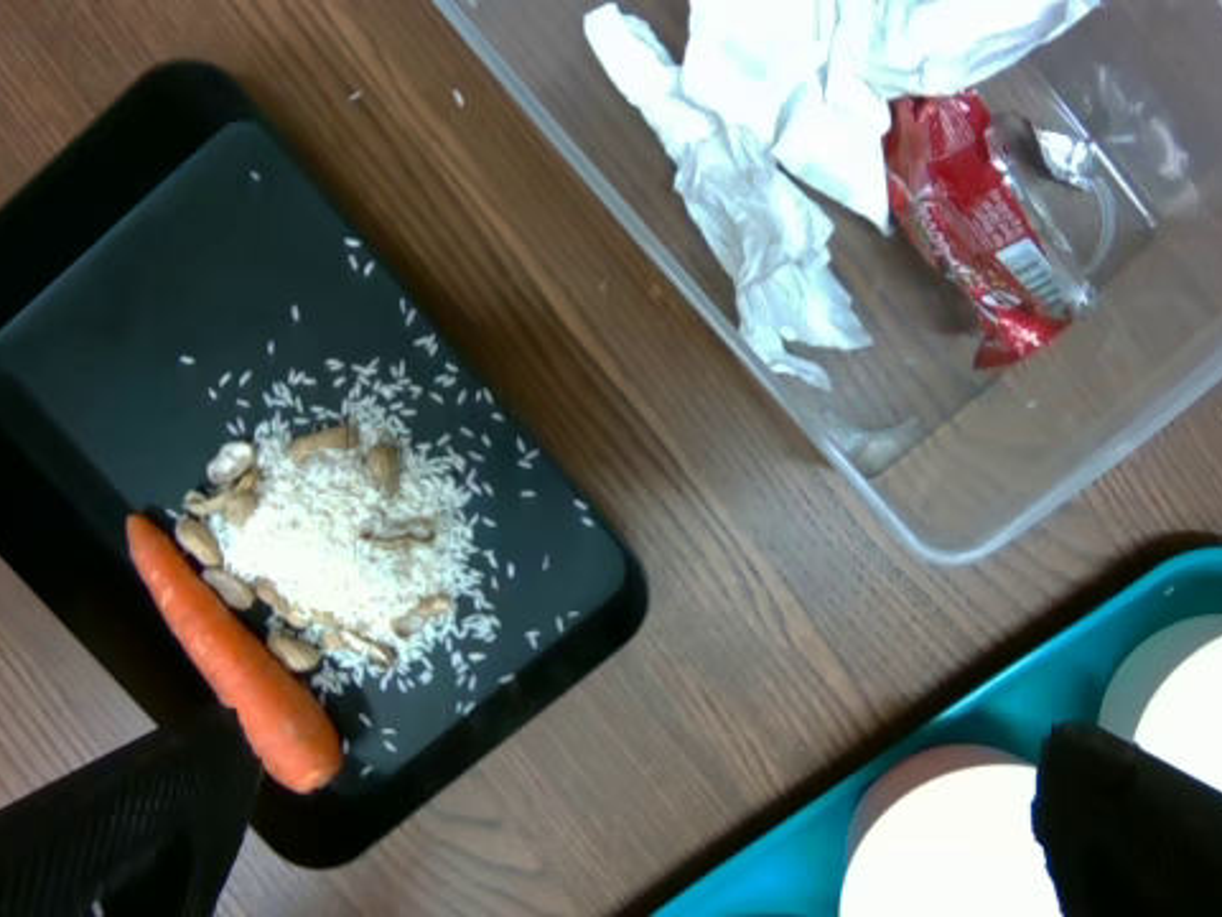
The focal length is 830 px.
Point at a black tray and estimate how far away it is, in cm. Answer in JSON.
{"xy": [148, 255], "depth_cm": 33.1}
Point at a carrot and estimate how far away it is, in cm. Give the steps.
Position in the image: (291, 734)
Edges: (142, 517), (323, 782)
Apparent span = √((323 − 142)² + (782 − 517)²) = 321 px
Physical span ≈ 13.0 cm
Depth = focal length × physical span / apparent span = 830 × 13.0 / 321 = 33.6 cm
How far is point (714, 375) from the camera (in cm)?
33.9
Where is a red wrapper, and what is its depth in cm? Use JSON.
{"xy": [953, 217], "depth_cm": 30.9}
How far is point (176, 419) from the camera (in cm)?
33.7
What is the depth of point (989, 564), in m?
0.35
